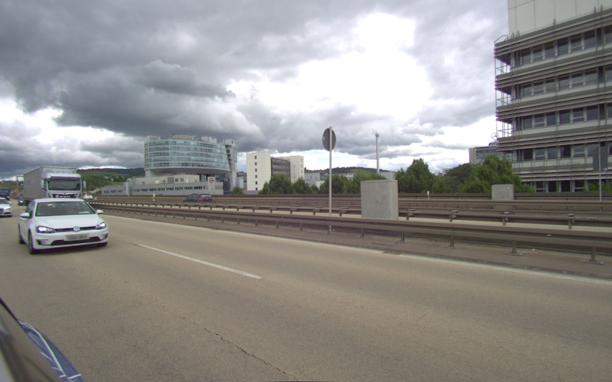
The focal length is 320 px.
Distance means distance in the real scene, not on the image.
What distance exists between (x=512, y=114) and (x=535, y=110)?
104 inches

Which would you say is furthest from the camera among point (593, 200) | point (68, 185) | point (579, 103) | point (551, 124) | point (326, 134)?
point (551, 124)

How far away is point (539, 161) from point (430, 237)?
42563 mm

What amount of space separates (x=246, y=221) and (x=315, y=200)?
50.3 ft

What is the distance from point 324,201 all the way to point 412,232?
68.8 feet

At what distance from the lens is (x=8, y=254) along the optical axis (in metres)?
8.89

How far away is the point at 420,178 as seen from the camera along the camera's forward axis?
3260 cm

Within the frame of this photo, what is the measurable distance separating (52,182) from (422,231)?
30342 millimetres

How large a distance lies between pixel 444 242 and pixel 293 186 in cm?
4471

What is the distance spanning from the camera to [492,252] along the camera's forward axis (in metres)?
7.34

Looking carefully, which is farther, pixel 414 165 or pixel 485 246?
pixel 414 165

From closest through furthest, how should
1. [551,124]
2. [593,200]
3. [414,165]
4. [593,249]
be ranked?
[593,249], [593,200], [414,165], [551,124]

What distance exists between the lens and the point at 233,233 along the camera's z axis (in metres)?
13.0

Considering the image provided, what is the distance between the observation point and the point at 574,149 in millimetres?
38919

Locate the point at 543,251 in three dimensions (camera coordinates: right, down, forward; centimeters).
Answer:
(544, 134, 712)

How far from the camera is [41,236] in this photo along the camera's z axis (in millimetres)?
9218

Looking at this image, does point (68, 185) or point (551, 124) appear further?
point (551, 124)

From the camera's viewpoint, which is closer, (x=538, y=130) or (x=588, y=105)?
(x=588, y=105)

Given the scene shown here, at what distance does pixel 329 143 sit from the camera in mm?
10673

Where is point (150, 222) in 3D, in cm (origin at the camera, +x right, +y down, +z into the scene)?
(-910, 190, 1923)

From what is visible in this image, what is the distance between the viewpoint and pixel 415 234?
9.36 metres

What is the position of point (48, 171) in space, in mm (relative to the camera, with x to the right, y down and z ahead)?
(-22623, -1591, 28462)

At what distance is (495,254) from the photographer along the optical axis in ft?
23.3
